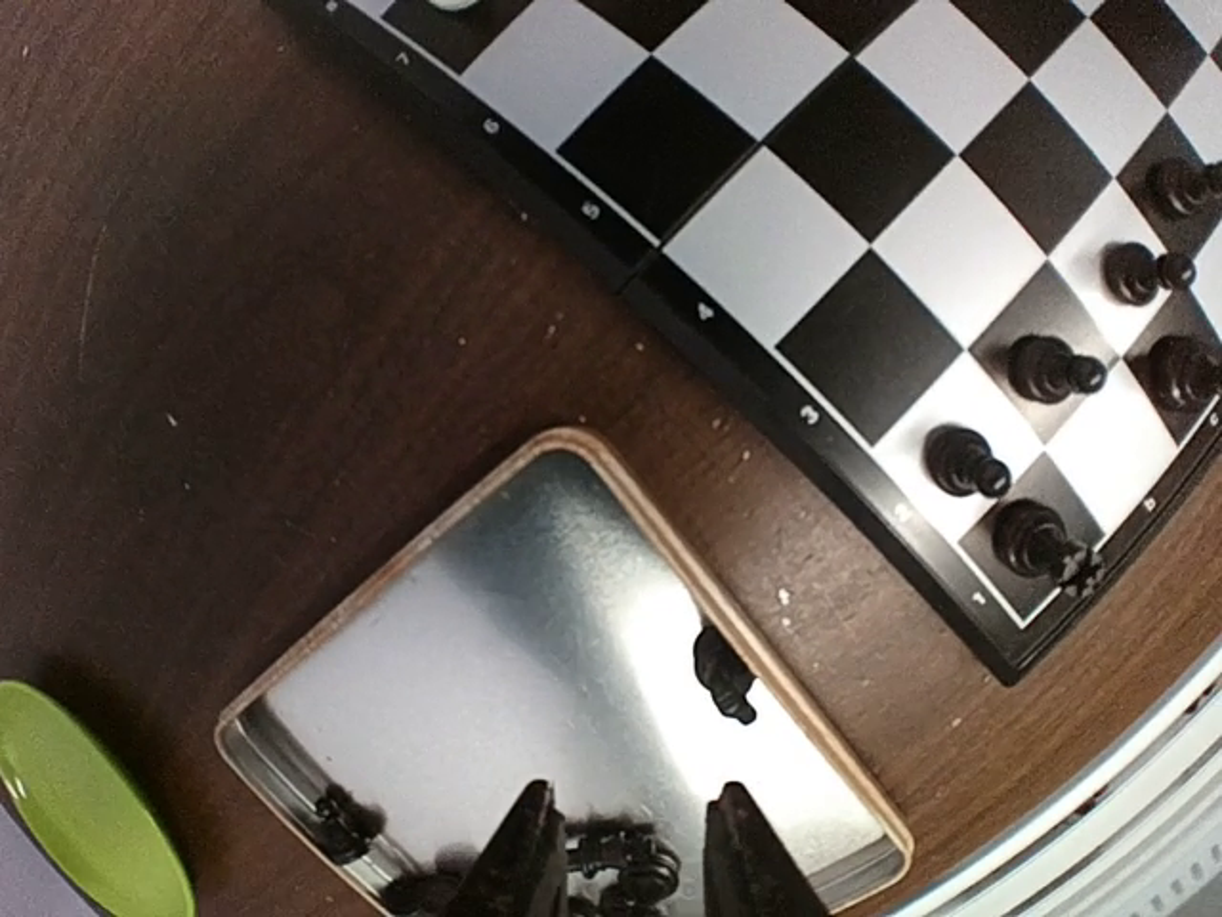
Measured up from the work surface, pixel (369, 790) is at 0.00 m.
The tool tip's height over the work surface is 0.07 m.
